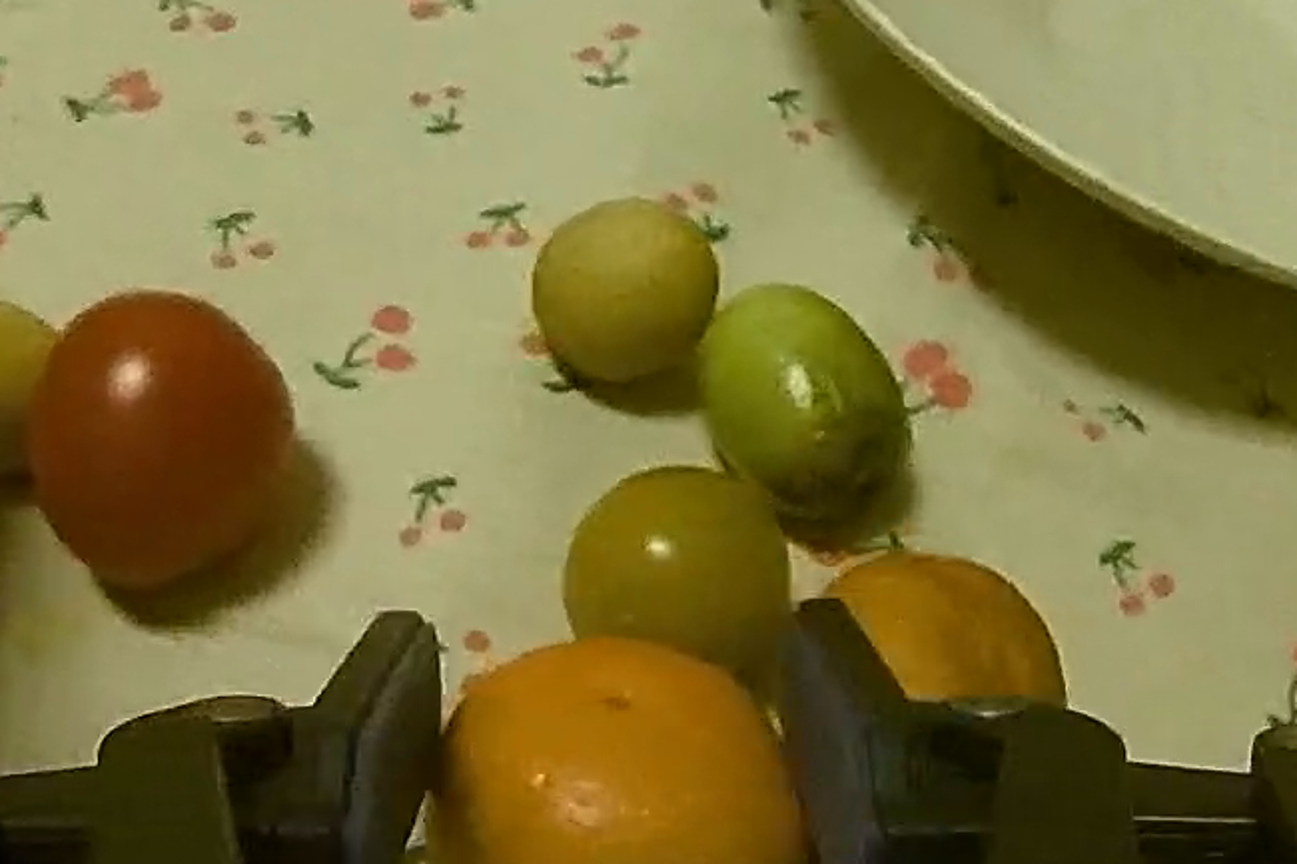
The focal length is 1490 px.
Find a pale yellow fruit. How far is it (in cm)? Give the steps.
Pixel: (621, 286)
Edge pixels: (625, 198), (625, 388)
Apparent size = 388 − 198 = 190 px
Physical size ≈ 2.7 cm
Distance from the camera = focal length × physical size / apparent size = 1490 × 2.7 / 190 = 21.2 cm
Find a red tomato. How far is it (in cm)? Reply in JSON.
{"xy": [156, 433], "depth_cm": 17.8}
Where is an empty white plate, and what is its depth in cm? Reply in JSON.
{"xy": [1226, 22], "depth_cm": 31.0}
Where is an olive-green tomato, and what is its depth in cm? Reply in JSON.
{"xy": [675, 567], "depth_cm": 16.4}
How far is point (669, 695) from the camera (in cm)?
13.3
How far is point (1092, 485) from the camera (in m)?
0.22
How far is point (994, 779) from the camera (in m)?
0.10
